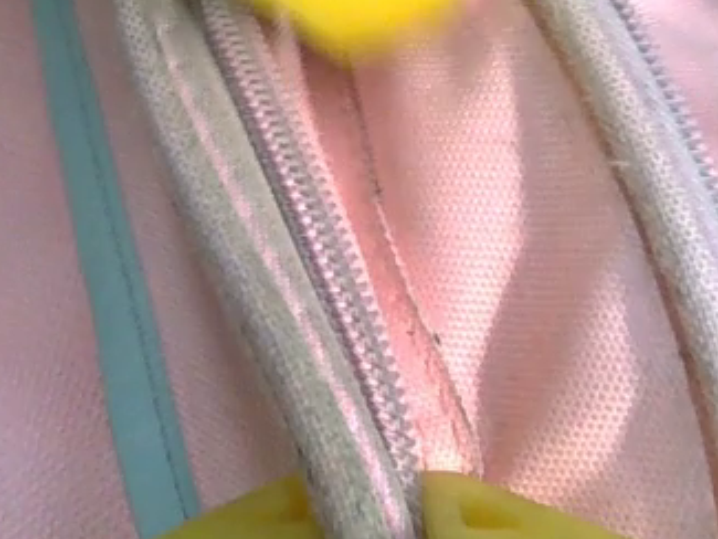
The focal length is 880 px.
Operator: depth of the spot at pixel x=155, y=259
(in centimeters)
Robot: The spot at pixel x=155, y=259 sits about 13.2 cm away.
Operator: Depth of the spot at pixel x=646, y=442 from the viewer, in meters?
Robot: I'd estimate 0.100 m.
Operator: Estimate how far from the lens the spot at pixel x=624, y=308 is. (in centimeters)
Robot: The depth is 10.2 cm.
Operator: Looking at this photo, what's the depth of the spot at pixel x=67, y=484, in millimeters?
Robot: It's about 135 mm away.
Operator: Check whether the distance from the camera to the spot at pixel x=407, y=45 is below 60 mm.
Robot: no
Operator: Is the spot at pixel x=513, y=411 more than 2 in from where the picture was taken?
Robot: yes
